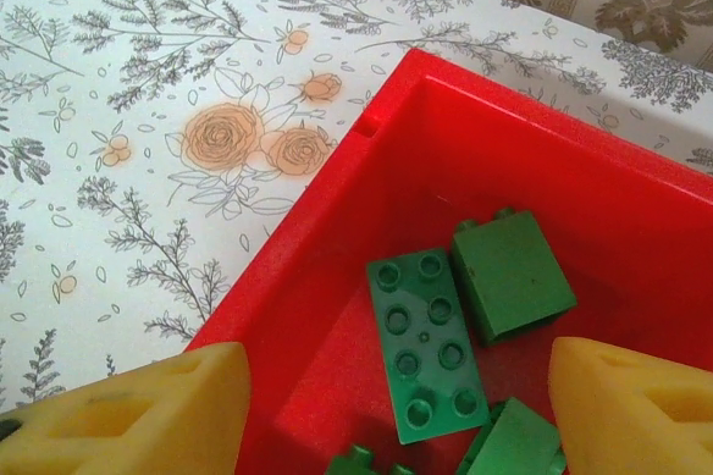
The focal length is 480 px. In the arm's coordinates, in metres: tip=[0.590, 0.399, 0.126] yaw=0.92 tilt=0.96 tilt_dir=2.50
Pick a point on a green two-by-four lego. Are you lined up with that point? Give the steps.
Green two-by-four lego: pixel (426, 344)
Spot straight below the gripper: (402, 400)
Offset right in the image ≈ 0.009 m
Offset up in the image ≈ 0.018 m
Image right, in the arm's axes = (cos(yaw), sin(yaw)) = (cos(0.92), sin(0.92)) = (0.606, 0.796)
Image up, in the arm's axes = (-sin(yaw), cos(yaw)) = (-0.796, 0.606)
Move = offset right · image right + offset up · image up = 0.009 · (0.606, 0.796) + 0.018 · (-0.796, 0.606) = (-0.009, 0.018) m
Target = tip + move = (0.590, 0.399) + (-0.009, 0.018) = (0.581, 0.417) m
Length of the move = √((-0.009)² + 0.018²) = 0.02012 m
Lined up (within 0.02 m)? 0.02012 ≥ 0.02, so no
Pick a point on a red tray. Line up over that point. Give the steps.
Red tray: pixel (307, 280)
Spot straight below the gripper: (402, 400)
Offset right in the image ≈ -0.027 m
Offset up in the image ≈ 0.029 m
Image right, in the arm's axes = (cos(yaw), sin(yaw)) = (cos(0.92), sin(0.92)) = (0.606, 0.796)
Image up, in the arm's axes = (-sin(yaw), cos(yaw)) = (-0.796, 0.606)
Move = offset right · image right + offset up · image up = -0.027 · (0.606, 0.796) + 0.029 · (-0.796, 0.606) = (-0.039, -0.004) m
Target = tip + move = (0.590, 0.399) + (-0.039, -0.004) = (0.551, 0.395) m
Length of the move = √((-0.039)² + (-0.004)²) = 0.039 m
Already lined up (within 0.02 m)? 0.039 ≥ 0.02, so no
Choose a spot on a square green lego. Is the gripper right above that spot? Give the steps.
Square green lego: pixel (513, 275)
Spot straight below the gripper: (402, 400)
Offset right in the image ≈ 0.040 m
Offset up in the image ≈ 0.039 m
Image right, in the arm's axes = (cos(yaw), sin(yaw)) = (cos(0.92), sin(0.92)) = (0.606, 0.796)
Image up, in the arm's axes = (-sin(yaw), cos(yaw)) = (-0.796, 0.606)
Move = offset right · image right + offset up · image up = 0.040 · (0.606, 0.796) + 0.039 · (-0.796, 0.606) = (-0.007, 0.055) m
Target = tip + move = (0.590, 0.399) + (-0.007, 0.055) = (0.583, 0.454) m
Length of the move = √((-0.007)² + 0.055²) = 0.055 m
Lined up (within 0.02 m)? 0.055 ≥ 0.02, so no
